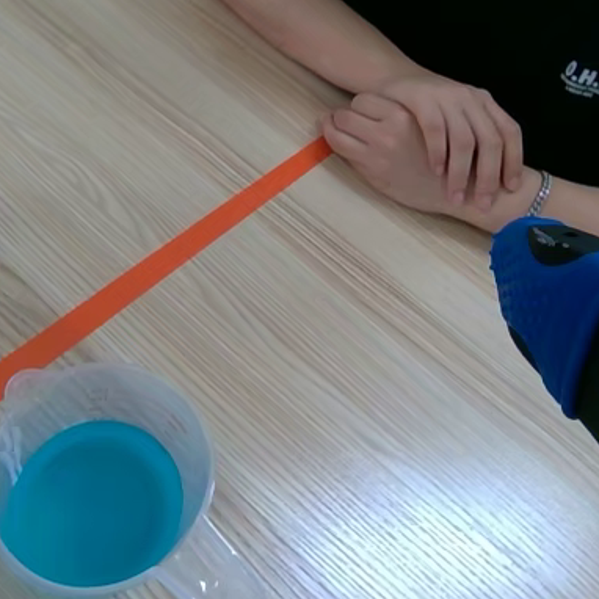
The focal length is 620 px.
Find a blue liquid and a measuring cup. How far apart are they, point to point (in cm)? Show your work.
Blue liquid: at (93, 515), depth ≈ 29.9 cm
Measuring cup: at (201, 569), depth ≈ 31.5 cm
Difference in the image plane ≈ 6.2 cm
Depth difference = 31.5 - 29.9 = 1.6 cm
Total distance = √(difference in the image plane² + depth difference²) = √(6.2² + 1.6²) = 6.4 cm
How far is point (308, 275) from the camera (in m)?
0.45
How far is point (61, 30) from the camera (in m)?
0.55
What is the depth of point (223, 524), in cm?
33.1
